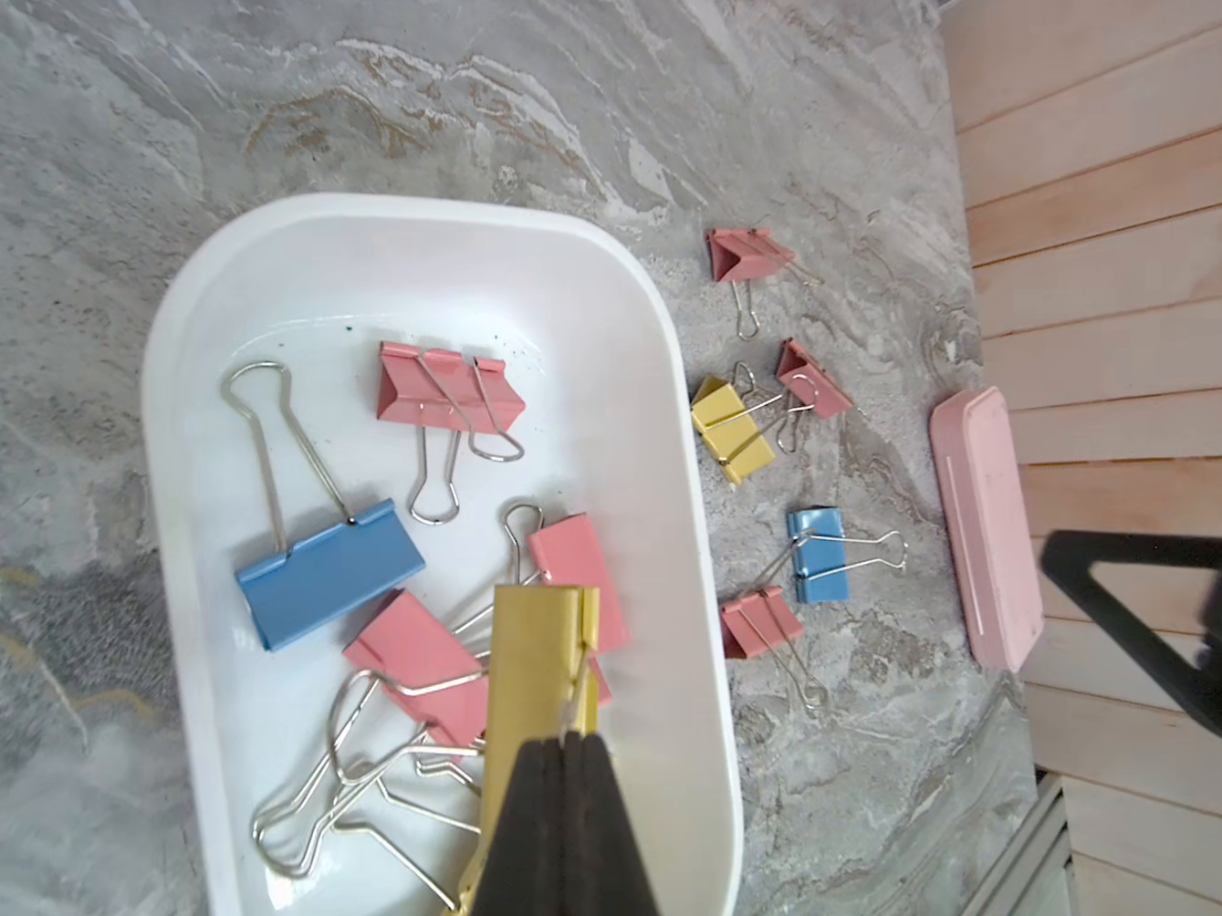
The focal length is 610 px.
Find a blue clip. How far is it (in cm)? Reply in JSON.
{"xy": [822, 583], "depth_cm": 35.3}
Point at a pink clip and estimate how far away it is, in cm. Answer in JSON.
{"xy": [804, 378], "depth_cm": 35.6}
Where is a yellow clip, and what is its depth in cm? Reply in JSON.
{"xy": [731, 434], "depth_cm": 31.0}
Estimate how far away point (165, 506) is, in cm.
12.3
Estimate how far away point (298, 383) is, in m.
0.199
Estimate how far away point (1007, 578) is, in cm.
47.3
